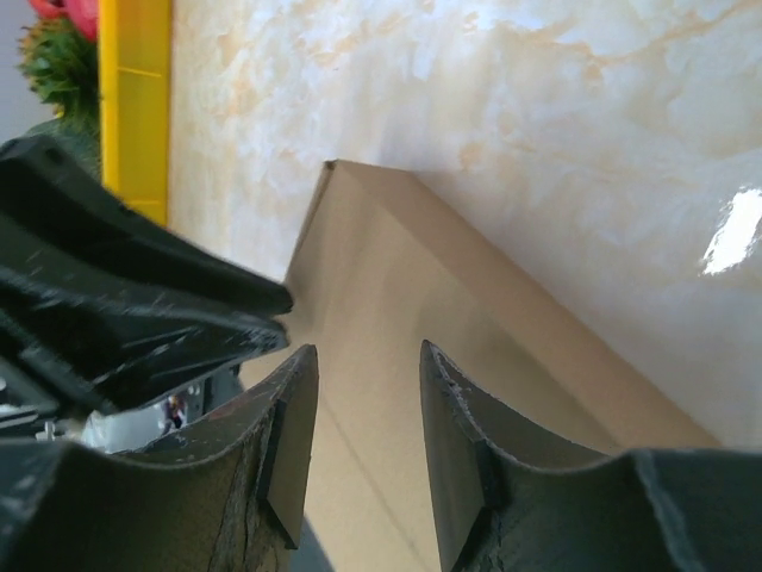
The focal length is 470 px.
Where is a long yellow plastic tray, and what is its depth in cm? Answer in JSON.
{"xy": [136, 26], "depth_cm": 41.9}
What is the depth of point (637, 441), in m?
0.129
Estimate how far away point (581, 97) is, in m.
0.171
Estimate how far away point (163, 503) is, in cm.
4.6
